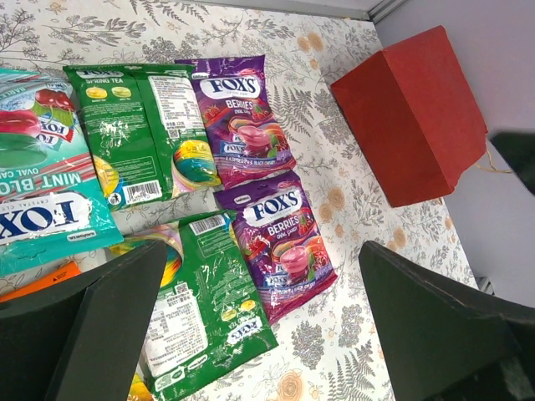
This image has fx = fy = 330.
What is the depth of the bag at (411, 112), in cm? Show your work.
Real span ~ 26.5 cm
Opposite edges: (383, 48), (447, 195)
Span in pixels = sqrt((447 - 383)**2 + (195 - 48)**2) = 160 px
Depth = focal length * real span / span in pixels = 330 * 26.5 / 160 = 54.7 cm
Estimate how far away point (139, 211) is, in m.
0.338
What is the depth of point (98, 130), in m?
0.310
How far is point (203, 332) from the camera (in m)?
0.321
